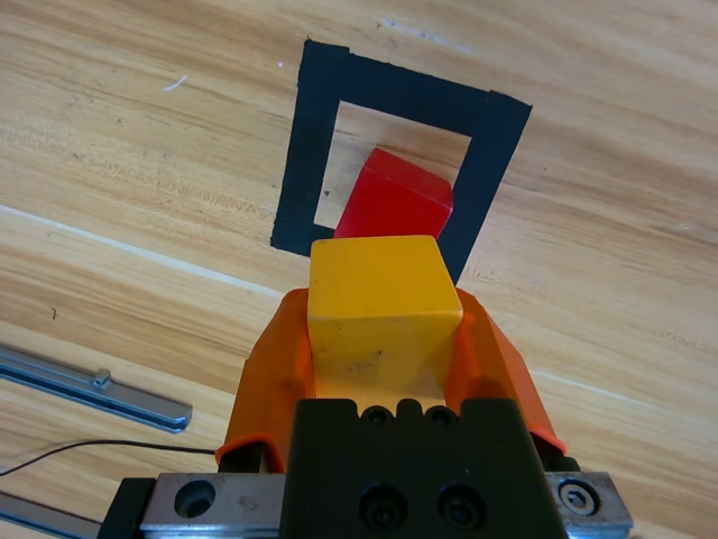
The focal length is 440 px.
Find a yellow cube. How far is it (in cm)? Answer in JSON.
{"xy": [385, 298], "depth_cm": 12.2}
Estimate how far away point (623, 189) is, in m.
0.198
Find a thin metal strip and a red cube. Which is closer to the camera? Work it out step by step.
Thin metal strip: at (90, 386), depth ≈ 30.2 cm
Red cube: at (394, 201), depth ≈ 17.5 cm
Comparison: 17.5 < 30.2
Closer: red cube
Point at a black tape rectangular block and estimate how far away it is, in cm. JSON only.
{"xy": [316, 147], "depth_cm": 21.1}
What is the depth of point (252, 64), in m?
0.198
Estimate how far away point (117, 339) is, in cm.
29.2
